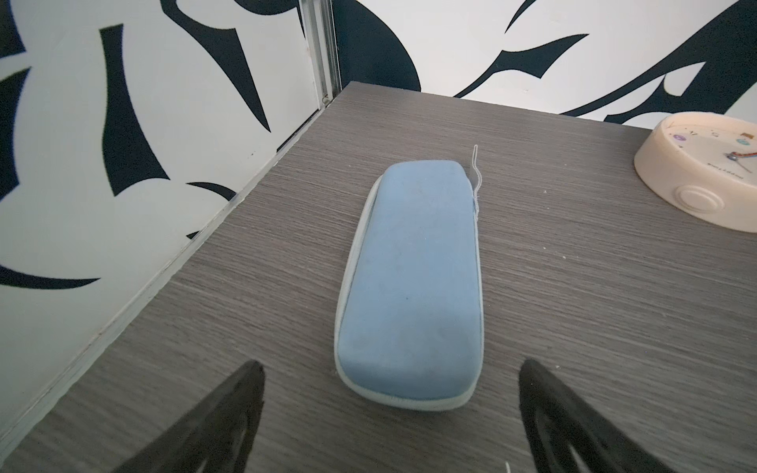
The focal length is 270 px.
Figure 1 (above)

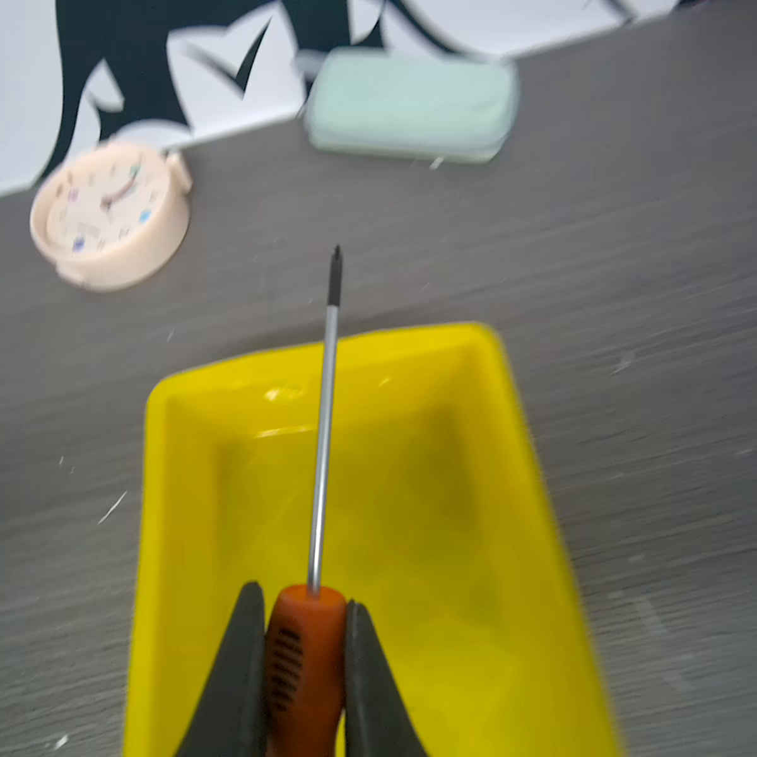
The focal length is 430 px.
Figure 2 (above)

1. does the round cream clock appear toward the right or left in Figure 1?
right
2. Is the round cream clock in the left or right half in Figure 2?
left
